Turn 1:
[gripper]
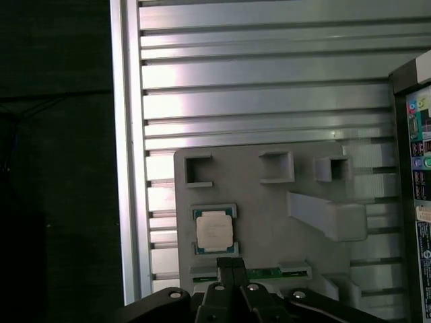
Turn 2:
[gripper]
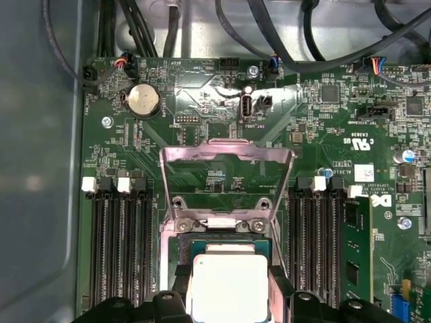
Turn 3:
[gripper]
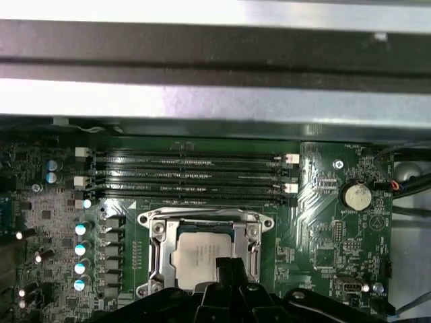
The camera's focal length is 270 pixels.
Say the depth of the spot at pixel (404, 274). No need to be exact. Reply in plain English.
From the lens, the spot at pixel (404, 274) is about 22 centimeters away.
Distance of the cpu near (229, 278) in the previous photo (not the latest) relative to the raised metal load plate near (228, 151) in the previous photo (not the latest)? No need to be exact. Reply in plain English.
The straight-line distance between the raised metal load plate near (228, 151) in the previous photo (not the latest) and the cpu near (229, 278) in the previous photo (not the latest) is 8 centimeters.
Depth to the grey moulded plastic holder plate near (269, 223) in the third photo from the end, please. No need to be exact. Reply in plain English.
Relative to the camera, the grey moulded plastic holder plate near (269, 223) in the third photo from the end sits at a depth of 34 centimeters.
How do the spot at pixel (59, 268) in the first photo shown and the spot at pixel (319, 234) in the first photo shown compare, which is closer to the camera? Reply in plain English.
For the spot at pixel (59, 268) in the first photo shown versus the spot at pixel (319, 234) in the first photo shown, closer to the camera is the spot at pixel (319, 234) in the first photo shown.
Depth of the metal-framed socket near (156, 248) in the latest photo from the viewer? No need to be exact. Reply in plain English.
The estimated depth of the metal-framed socket near (156, 248) in the latest photo from the camera is 20 centimeters.
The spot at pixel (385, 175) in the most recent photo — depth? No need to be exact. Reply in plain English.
The distance between the lens and the spot at pixel (385, 175) in the most recent photo is 20 centimeters.
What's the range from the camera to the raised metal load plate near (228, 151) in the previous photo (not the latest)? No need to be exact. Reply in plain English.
The distance between the lens and the raised metal load plate near (228, 151) in the previous photo (not the latest) is 17 centimeters.
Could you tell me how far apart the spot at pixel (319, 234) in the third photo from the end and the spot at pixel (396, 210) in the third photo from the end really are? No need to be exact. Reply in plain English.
The estimated distance from the spot at pixel (396, 210) in the third photo from the end to the spot at pixel (319, 234) in the third photo from the end is 11 centimeters.
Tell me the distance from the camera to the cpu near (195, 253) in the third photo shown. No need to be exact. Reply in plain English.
From the lens, the cpu near (195, 253) in the third photo shown is about 20 centimeters away.
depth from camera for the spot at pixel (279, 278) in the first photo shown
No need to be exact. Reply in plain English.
The distance between the lens and the spot at pixel (279, 278) in the first photo shown is 31 centimeters.
